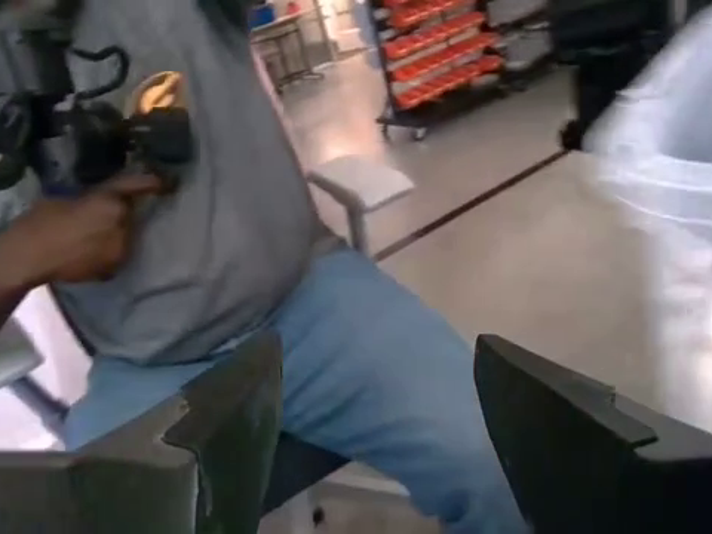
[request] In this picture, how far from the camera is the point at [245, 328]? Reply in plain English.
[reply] Its depth is about 439 mm.
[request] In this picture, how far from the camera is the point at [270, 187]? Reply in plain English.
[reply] Its depth is about 435 mm.
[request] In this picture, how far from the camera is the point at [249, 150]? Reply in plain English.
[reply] Its depth is about 417 mm.
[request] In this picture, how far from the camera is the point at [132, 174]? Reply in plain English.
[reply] Its depth is about 351 mm.
